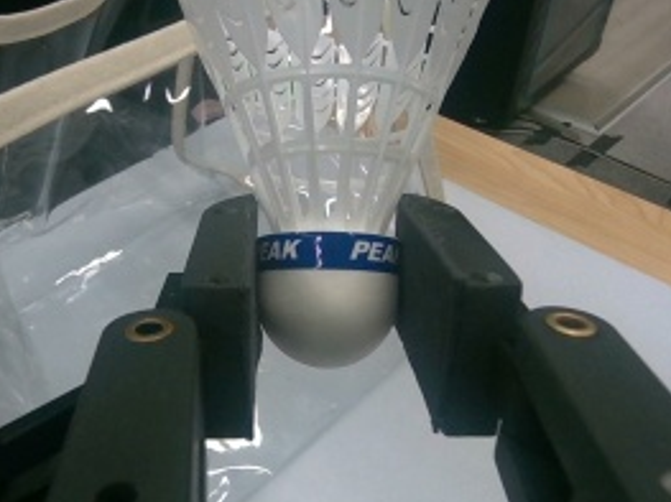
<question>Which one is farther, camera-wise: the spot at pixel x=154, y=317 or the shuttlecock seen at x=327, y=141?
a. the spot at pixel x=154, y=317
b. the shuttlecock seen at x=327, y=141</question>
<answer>b. the shuttlecock seen at x=327, y=141</answer>
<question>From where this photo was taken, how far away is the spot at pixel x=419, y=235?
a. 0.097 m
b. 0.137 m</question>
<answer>a. 0.097 m</answer>
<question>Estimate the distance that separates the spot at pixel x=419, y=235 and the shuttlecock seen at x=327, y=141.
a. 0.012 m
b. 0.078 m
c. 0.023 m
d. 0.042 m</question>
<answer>c. 0.023 m</answer>
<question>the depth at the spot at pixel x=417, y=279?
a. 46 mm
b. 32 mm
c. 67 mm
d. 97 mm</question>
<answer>d. 97 mm</answer>
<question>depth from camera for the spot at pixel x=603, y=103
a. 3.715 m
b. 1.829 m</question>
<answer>b. 1.829 m</answer>
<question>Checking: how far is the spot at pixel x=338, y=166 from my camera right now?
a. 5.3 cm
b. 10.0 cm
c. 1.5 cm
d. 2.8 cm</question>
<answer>b. 10.0 cm</answer>
